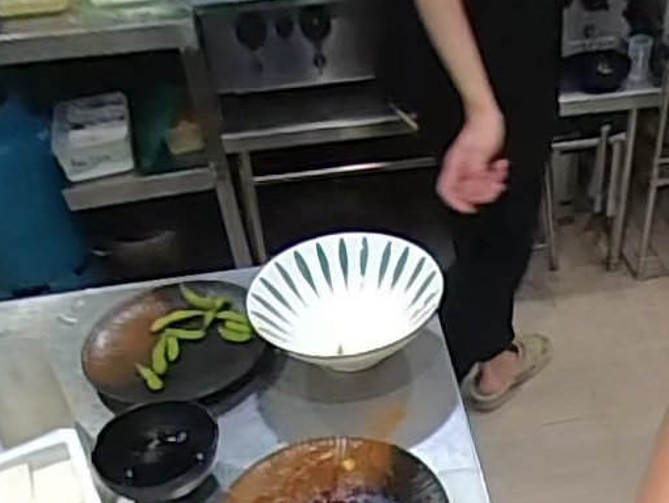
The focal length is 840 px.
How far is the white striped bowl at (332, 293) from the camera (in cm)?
90.3
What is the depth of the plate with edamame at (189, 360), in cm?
91.7
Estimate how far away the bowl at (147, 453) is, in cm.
77.2
